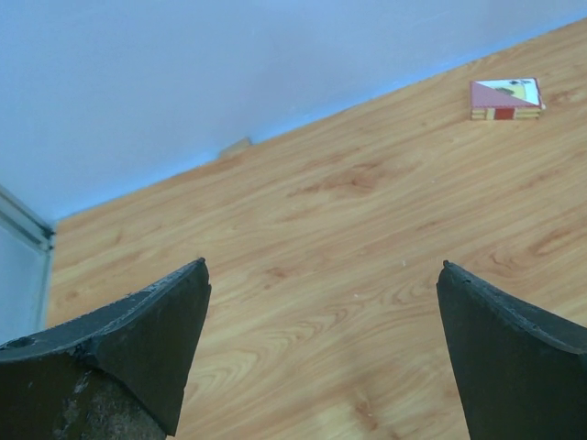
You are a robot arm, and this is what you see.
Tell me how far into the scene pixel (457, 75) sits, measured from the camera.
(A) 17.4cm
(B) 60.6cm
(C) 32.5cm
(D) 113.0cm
B
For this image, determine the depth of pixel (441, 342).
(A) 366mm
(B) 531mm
A
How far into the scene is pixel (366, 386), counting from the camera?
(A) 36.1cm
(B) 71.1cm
A
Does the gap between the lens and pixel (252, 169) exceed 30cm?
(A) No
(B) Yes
B
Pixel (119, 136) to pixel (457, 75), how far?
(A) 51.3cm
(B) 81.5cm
A
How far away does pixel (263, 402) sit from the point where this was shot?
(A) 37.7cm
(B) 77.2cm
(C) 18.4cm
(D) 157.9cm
A
